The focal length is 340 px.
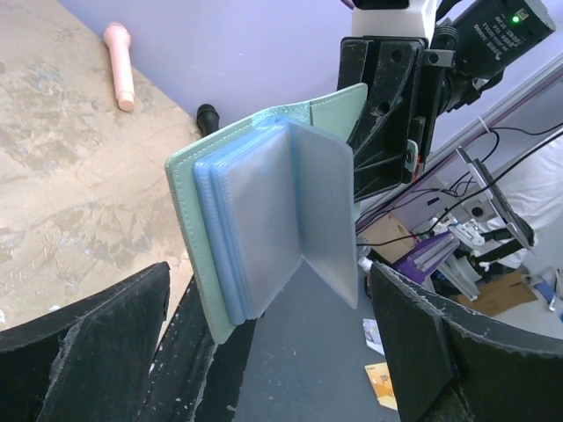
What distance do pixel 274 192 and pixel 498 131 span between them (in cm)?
69.7

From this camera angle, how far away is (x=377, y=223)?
869 millimetres

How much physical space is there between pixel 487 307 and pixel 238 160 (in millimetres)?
3031

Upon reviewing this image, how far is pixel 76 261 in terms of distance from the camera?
371 mm

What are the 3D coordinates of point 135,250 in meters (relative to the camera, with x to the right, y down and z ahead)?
(-0.193, 0.046, 0.434)

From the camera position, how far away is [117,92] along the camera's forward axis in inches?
23.11

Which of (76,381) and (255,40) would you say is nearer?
(76,381)

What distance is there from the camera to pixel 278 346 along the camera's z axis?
0.50 m

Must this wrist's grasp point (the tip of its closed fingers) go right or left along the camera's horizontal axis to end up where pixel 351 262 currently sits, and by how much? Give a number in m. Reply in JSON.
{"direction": "right", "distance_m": 0.041}

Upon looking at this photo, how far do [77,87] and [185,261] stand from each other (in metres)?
0.34

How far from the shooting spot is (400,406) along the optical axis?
0.11m

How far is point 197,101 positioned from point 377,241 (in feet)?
1.82

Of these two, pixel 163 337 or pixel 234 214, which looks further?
pixel 163 337

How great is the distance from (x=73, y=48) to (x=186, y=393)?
60.4cm

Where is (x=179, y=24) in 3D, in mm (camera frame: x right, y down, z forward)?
(-216, -379, 678)

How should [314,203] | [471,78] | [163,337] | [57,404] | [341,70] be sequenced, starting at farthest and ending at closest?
1. [163,337]
2. [471,78]
3. [341,70]
4. [314,203]
5. [57,404]

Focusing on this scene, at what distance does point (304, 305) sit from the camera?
0.60 m

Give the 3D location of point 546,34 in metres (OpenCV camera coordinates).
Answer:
(0.181, -0.125, 0.237)

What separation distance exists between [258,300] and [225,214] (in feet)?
0.19

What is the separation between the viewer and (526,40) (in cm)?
24.2

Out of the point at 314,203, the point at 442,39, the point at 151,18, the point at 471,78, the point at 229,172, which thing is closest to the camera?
the point at 229,172

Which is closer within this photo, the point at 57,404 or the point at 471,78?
the point at 57,404

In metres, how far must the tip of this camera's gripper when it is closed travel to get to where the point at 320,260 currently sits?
0.06

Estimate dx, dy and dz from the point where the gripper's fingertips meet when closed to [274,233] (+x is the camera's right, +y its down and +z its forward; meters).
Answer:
(0.002, -0.014, 0.038)

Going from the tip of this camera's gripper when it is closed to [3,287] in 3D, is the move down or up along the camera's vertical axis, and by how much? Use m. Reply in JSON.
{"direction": "down", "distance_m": 0.042}

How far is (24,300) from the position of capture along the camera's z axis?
1.028ft

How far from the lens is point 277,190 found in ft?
0.59
